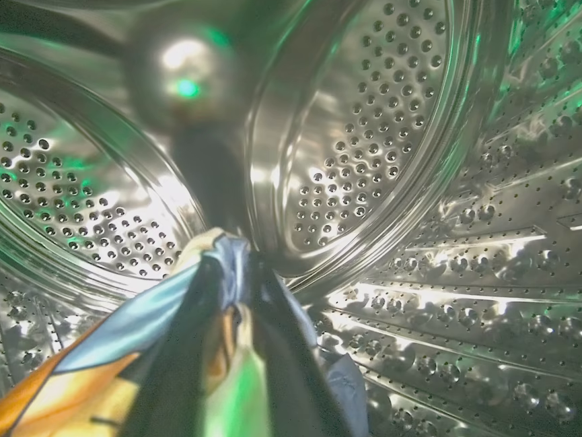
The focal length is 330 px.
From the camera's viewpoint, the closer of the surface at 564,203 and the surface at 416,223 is the surface at 564,203.
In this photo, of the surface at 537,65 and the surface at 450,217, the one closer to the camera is the surface at 537,65.
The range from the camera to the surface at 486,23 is 25.8 centimeters.
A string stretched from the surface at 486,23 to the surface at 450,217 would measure 15.4 centimeters.
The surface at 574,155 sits 22.2 centimeters from the camera.
